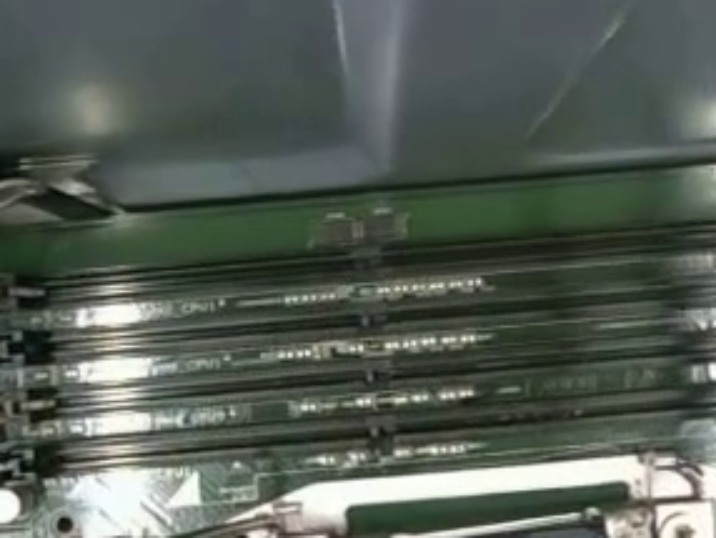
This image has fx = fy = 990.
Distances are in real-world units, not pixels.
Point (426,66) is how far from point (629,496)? Around 0.10 metres, point to point.
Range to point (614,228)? Maybe 0.18 metres.
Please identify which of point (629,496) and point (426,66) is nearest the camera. Point (426,66) is nearer.
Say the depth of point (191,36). Roughly 0.11 metres from the viewpoint.
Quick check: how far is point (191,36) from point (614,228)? About 0.10 metres.
